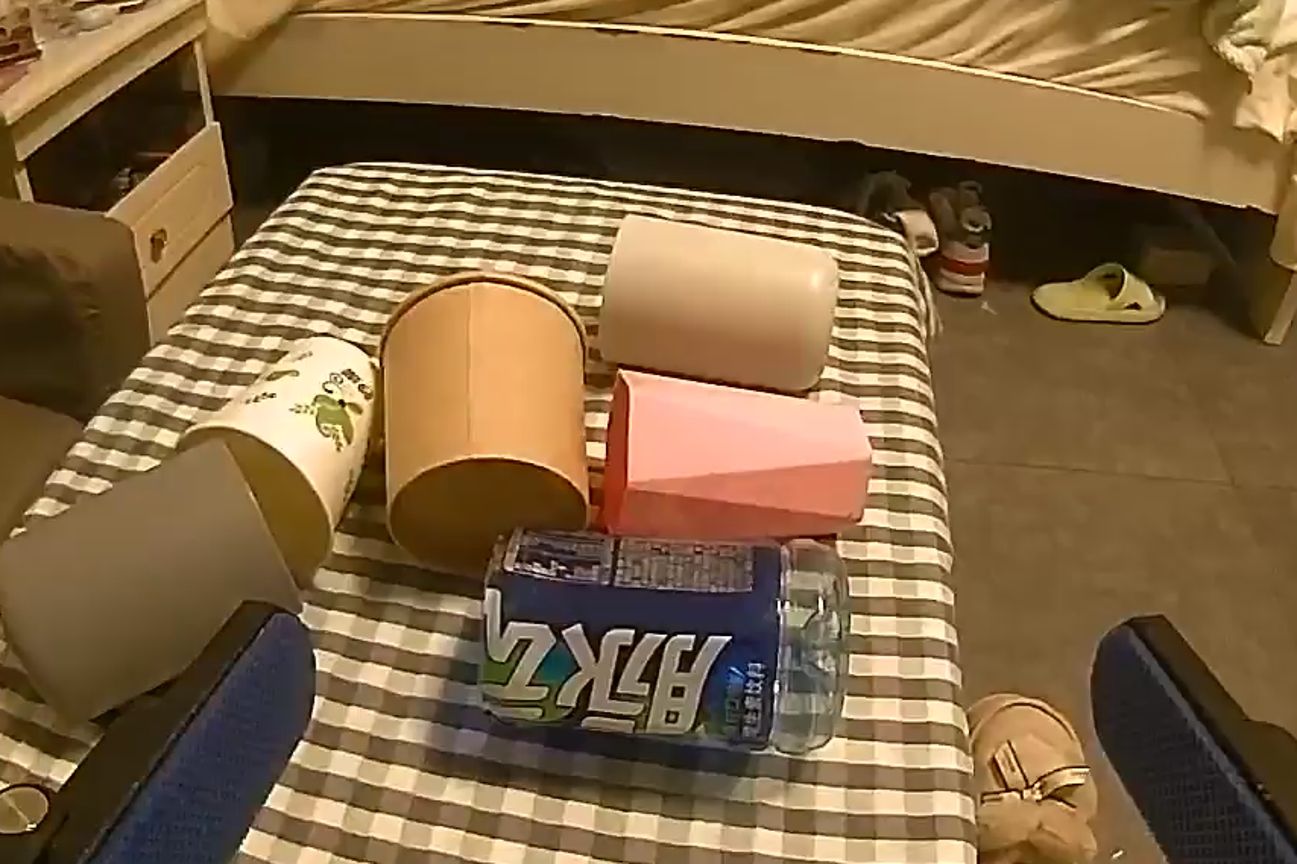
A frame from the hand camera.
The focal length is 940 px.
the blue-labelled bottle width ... 6.1 cm
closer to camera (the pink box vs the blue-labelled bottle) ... the blue-labelled bottle
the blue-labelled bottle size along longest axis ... 10.6 cm
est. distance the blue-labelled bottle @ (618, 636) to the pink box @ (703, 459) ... 8.8 cm
